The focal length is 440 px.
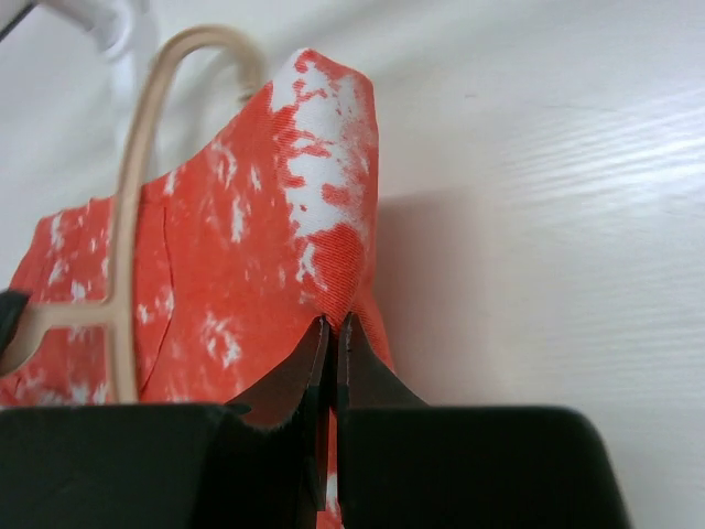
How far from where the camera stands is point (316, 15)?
29.9 centimetres

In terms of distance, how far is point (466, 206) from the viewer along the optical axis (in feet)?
0.772

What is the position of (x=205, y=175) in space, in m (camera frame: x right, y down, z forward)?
(-0.084, -0.052, 0.245)

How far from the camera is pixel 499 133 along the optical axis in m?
0.229

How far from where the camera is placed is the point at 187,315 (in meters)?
0.260

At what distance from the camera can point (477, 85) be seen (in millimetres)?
236

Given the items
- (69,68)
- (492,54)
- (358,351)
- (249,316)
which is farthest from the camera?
(69,68)

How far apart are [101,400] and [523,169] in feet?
1.076

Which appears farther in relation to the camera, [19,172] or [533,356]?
[19,172]

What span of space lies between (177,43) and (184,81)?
31 mm

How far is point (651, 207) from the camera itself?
19.1 cm

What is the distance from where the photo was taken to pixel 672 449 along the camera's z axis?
0.182 metres

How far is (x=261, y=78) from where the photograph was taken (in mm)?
322

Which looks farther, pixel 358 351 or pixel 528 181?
pixel 528 181

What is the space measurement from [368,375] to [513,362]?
149 millimetres

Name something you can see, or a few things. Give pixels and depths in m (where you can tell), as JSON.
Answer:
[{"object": "cloth", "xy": [335, 320], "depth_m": 0.132}, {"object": "hanger", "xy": [133, 220]}, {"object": "trousers", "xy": [266, 244], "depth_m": 0.180}]

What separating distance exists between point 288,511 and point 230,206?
0.571 ft

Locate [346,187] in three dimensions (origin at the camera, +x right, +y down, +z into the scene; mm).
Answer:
(-3, -26, 142)
